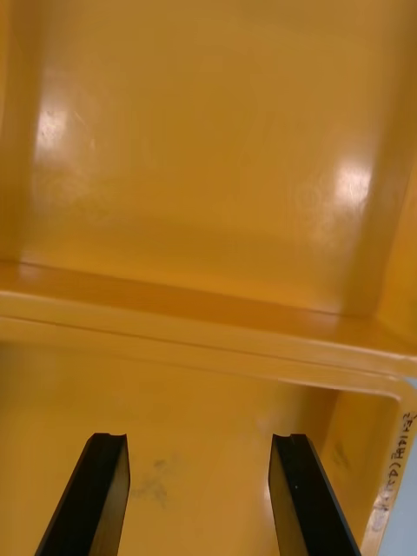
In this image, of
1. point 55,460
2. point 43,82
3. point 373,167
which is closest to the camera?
point 43,82

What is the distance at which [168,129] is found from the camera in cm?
24.4

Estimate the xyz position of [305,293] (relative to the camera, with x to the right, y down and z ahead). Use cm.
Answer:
(8.2, 1.2, 27.0)

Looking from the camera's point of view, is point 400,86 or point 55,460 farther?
point 55,460

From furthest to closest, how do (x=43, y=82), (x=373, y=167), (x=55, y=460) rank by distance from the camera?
(x=55, y=460), (x=373, y=167), (x=43, y=82)

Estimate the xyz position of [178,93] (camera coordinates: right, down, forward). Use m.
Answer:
(-0.016, -0.130, 0.240)

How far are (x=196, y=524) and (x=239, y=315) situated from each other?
0.205 m

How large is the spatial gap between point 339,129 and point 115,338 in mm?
216

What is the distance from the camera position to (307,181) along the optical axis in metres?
0.256

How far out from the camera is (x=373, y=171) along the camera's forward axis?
0.847 ft

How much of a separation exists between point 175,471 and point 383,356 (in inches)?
7.58

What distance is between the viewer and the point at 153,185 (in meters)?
0.250

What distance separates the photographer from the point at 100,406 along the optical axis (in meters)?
0.274

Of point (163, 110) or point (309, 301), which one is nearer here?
point (163, 110)

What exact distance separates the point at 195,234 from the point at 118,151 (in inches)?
3.18

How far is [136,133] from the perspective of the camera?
243 millimetres

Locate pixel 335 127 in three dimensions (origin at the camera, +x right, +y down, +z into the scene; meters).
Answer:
(0.099, -0.111, 0.251)

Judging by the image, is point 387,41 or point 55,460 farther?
point 55,460

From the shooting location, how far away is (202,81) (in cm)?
24.0

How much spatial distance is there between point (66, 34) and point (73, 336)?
202 millimetres

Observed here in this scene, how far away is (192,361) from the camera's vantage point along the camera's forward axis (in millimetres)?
207

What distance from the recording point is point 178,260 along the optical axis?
0.259 m

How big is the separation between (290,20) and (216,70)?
2.45 inches
